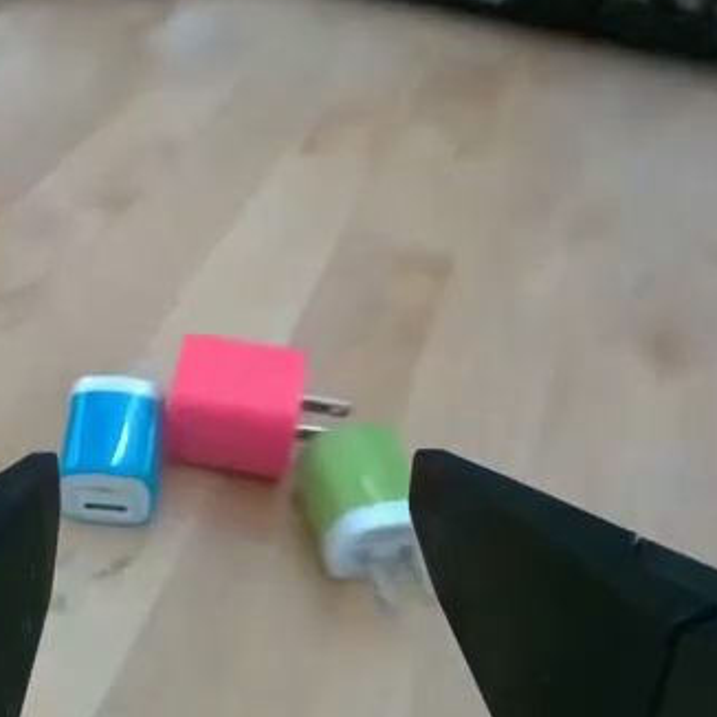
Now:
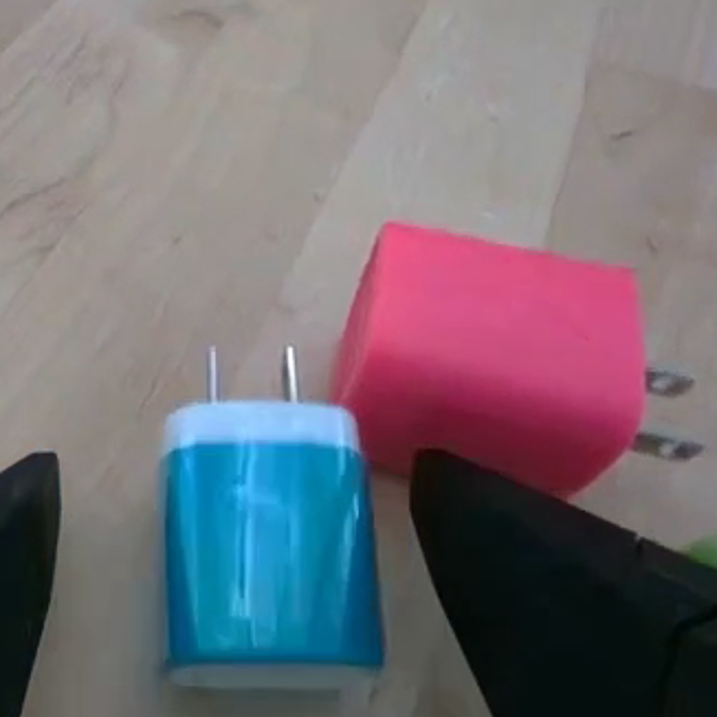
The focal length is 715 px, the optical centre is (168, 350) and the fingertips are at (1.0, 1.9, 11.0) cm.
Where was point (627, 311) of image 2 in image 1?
[298, 372]
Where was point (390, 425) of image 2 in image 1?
[179, 432]
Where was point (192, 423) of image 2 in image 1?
[86, 383]
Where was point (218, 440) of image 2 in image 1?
[97, 390]
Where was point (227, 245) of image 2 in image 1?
[119, 323]
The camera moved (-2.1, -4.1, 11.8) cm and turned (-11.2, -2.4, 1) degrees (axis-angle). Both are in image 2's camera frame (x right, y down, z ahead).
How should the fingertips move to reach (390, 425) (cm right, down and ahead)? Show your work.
Same point in image 1: (179, 432)
Lens distortion: small
Corrected for the turn = (179, 432) rotated by (11.2, 2.4, -1) degrees = (209, 291)
Disparity in x = 209 − 390 = -181 px
Pixels from centre = 209 − 168 = 41 px
Depth = (focal length × move right − pixels from centre × move ahead) / disparity = (715 × (-2.1) − 41 × 11.8) / (-181) = (-1501.5 − 483.8) / (-181) = -1985.3 / (-181) = 11.0 cm
Right of the camera = (x − centre x) × depth / focal length = (390 − 168) × 11.0 / 715 = 3.4 cm
Down from the camera = (y − centre y) × depth / focal length = (425 − 350) × 11.0 / 715 = 1.2 cm
Offset = (right, down, depth) − fingertips = (3.4, 1.2, 11.0) − (1.0, 1.9, 11.0) = (2.4, -0.7, 0.0) cm
Would closing now pinch that exact spot? maybe
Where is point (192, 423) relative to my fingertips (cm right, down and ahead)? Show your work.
Same point in image 1: (86, 383)
Lens distortion: small
Corrected for the turn = (86, 383) rotated by (11.2, 2.4, -1) degrees = (115, 244)
Disparity in y = 244 − 423 = -179 px
Pixels from centre = 244 − 350 = -106 px
Depth = (focal length × move down − pixels from centre × move ahead) / disparity = (715 × (-4.1) − (-106) × 11.8) / (-179) = (-2931.5 − (-1250.8)) / (-179) = -1680.7 / (-179) = 9.4 cm
Right of the camera = (x − centre x) × depth / focal length = (192 − 168) × 9.4 / 715 = 0.3 cm
Down from the camera = (y − centre y) × depth / focal length = (423 − 350) × 9.4 / 715 = 1.0 cm
Offset = (right, down, depth) − fingertips = (0.3, 1.0, 9.4) − (1.0, 1.9, 11.0) = (-0.7, -0.9, -1.6) cm
Would closing now pinch that exact spot? maybe
